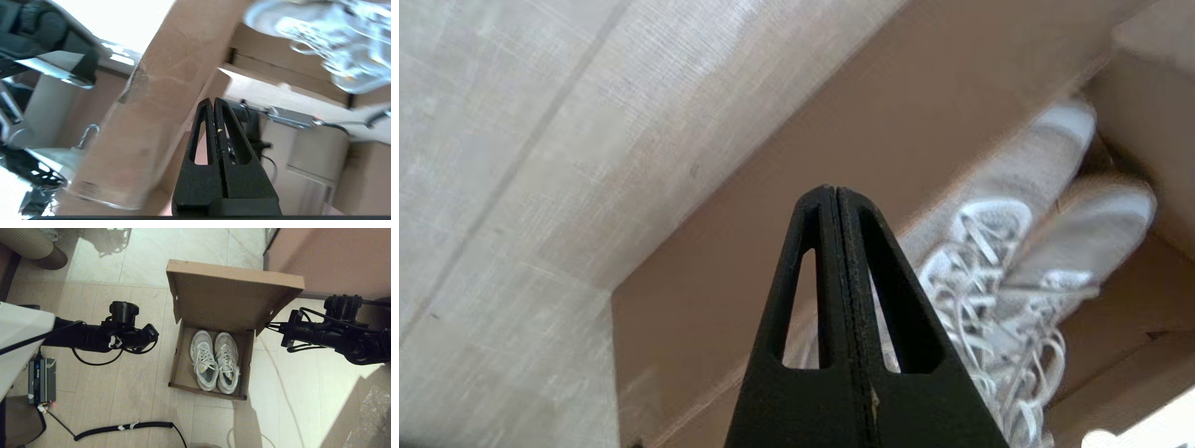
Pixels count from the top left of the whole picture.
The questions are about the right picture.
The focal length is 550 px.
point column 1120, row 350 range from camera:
0.408m
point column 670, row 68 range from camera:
0.288m
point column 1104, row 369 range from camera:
0.409m
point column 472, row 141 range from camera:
0.273m
